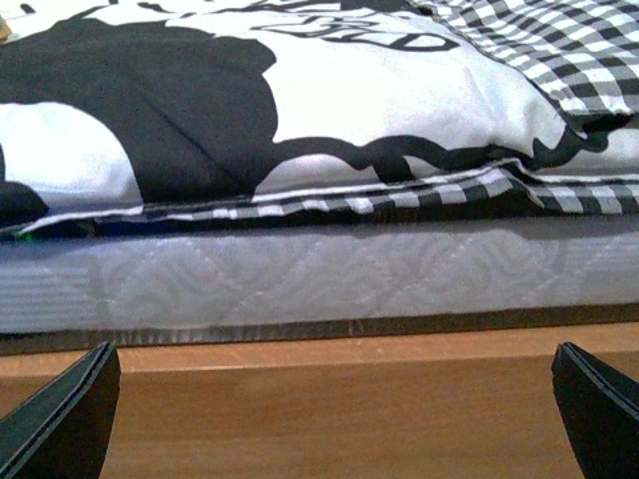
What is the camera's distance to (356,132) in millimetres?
218

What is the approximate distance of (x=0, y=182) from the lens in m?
0.191

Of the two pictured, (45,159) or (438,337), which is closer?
(45,159)

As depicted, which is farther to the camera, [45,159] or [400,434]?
[400,434]

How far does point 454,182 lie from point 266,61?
0.101m

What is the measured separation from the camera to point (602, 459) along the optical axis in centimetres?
8.8

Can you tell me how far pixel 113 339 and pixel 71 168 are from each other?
3.31 inches

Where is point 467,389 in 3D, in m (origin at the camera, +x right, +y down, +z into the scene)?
(0.071, 0.072, 0.259)

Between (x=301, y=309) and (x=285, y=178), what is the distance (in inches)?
2.75

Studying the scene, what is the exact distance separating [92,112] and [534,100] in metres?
0.192

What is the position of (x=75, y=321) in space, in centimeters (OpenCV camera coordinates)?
(-10.9, 3.7, 23.0)

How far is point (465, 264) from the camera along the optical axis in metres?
0.252

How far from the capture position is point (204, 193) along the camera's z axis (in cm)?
21.1

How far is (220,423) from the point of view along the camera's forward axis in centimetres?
25.1

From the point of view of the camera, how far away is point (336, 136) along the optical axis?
21.7cm

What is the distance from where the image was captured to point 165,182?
8.05 inches

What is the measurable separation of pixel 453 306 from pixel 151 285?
145 millimetres

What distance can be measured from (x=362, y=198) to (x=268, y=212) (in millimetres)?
40

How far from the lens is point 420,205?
224 millimetres

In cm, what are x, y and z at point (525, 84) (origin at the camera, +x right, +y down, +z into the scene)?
(9.5, -7.2, 24.9)
